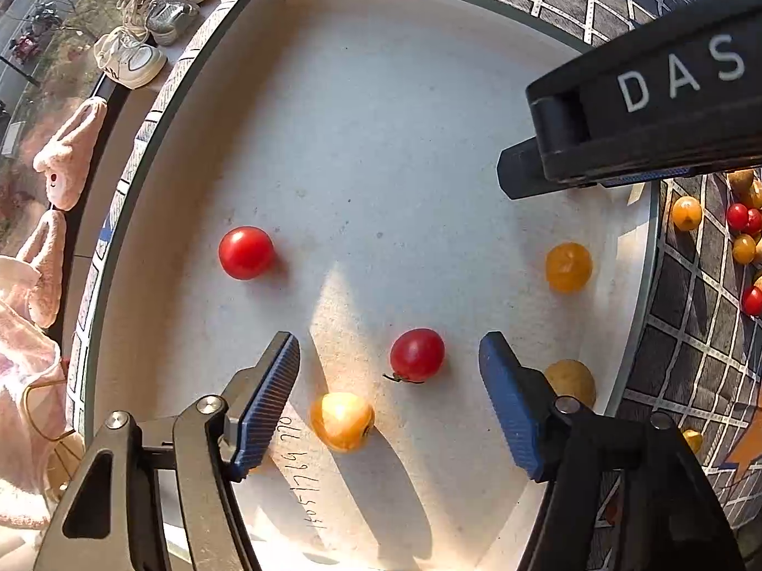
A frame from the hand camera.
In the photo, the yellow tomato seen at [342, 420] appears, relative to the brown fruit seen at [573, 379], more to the left.
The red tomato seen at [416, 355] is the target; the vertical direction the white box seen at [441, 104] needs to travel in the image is down.
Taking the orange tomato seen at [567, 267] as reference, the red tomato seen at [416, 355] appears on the left side in the photo.
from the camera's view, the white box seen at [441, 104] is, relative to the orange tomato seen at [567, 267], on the left.
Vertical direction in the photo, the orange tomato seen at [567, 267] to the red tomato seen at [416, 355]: down.
